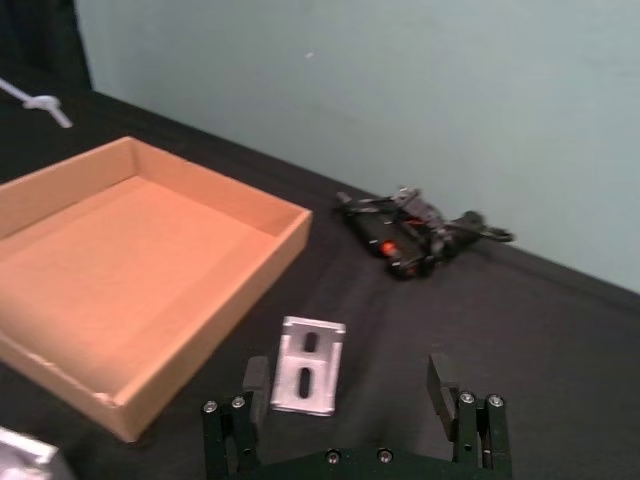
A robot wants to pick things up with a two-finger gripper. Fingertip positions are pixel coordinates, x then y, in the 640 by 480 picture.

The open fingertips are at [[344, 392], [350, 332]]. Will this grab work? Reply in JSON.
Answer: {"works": false, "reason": "slips"}

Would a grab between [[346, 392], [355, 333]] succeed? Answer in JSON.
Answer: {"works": false, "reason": "slips"}

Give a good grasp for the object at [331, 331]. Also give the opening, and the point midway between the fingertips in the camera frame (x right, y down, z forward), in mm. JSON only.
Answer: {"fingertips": [[261, 345], [356, 370]], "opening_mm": 63, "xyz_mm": [-7, 75, 253]}

